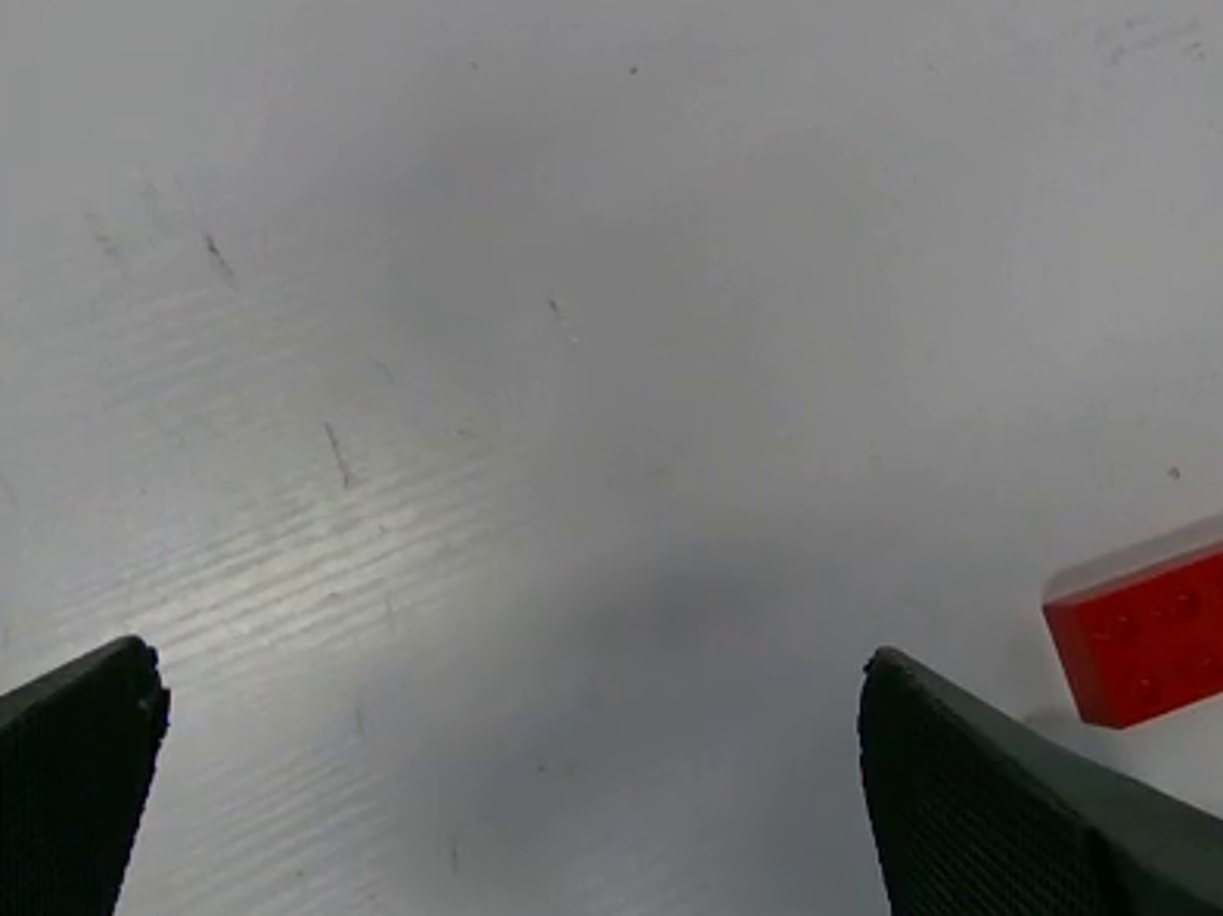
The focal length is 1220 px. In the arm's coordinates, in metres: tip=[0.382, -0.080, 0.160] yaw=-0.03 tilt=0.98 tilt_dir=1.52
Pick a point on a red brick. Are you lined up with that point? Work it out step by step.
Red brick: at (1199, 622)
Spot straight below the gripper: (507, 651)
Offset right in the picture ≈ 0.165 m
Offset up in the picture ≈ 0.010 m
Picture right, in the arm's axes = (cos(yaw), sin(yaw)) = (cos(-0.03), sin(-0.03)) = (1.000, -0.030)
Picture up, in the arm's axes = (-sin(yaw), cos(yaw)) = (0.030, 1.000)
Move = offset right · picture right + offset up · picture up = 0.165 · (1.000, -0.030) + 0.010 · (0.030, 1.000) = (0.165, 0.005) m
Target = tip + move = (0.382, -0.080) + (0.165, 0.005) = (0.547, -0.075) m
Length of the move = √(0.165² + 0.005²) = 0.165 m
Lined up (within 0.02 m)? 0.165 ≥ 0.02, so no
